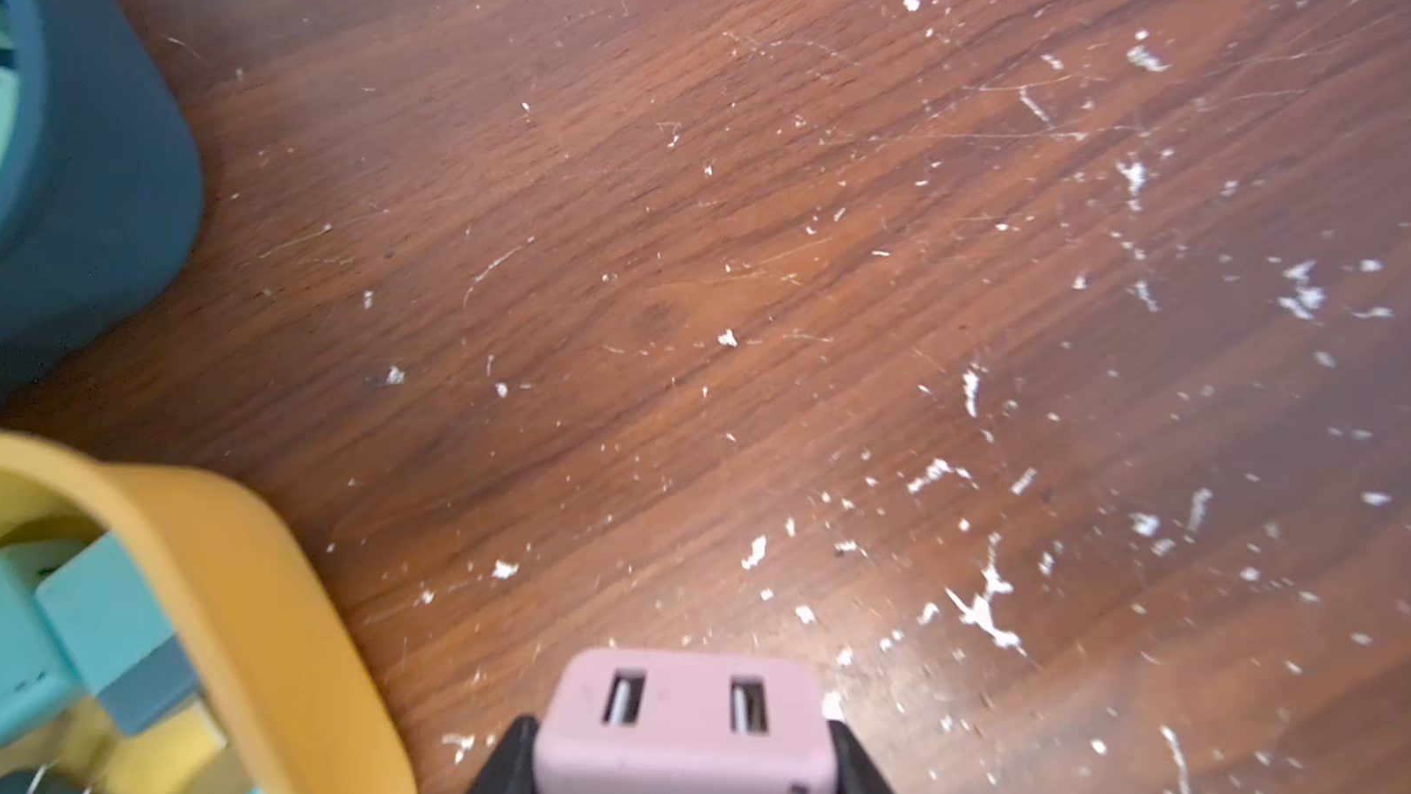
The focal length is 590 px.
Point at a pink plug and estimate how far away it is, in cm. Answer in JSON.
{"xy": [685, 749], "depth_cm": 7.3}
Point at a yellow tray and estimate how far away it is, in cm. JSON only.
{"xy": [223, 595], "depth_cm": 11.9}
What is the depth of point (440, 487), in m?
0.182
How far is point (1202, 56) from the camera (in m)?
0.198
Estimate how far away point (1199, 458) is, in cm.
19.4
